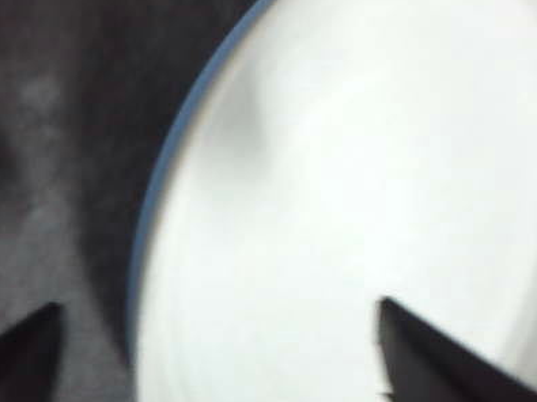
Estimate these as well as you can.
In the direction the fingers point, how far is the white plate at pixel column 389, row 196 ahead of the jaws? roughly 0.060m
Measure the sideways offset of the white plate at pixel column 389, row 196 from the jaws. 0.048m to the right
